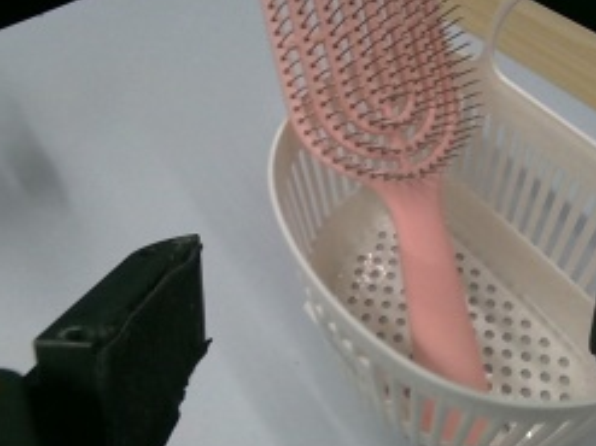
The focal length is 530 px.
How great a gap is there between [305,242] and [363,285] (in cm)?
5.5

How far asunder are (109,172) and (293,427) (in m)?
0.210

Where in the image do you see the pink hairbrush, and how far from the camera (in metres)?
[384,119], 0.197 metres

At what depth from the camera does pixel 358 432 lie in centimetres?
22.9

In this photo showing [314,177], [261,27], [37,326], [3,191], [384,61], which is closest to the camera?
[384,61]

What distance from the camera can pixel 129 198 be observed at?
33.6cm

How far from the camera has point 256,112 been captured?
0.369 m

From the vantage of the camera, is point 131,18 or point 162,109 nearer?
point 162,109

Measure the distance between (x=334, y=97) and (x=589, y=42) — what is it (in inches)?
11.31

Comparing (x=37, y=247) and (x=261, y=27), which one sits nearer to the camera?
(x=37, y=247)

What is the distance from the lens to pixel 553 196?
0.207 m

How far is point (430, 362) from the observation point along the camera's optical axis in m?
0.191

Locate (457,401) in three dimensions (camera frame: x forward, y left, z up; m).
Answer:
(0.139, -0.044, -0.049)

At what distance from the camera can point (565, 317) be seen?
0.231 meters

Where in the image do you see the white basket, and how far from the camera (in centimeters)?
(551, 374), 22.6 centimeters

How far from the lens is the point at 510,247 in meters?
0.245

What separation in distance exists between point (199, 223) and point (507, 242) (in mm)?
174

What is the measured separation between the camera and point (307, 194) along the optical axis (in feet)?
0.750

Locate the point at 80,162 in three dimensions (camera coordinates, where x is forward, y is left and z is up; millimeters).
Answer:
(363, 143, 40)
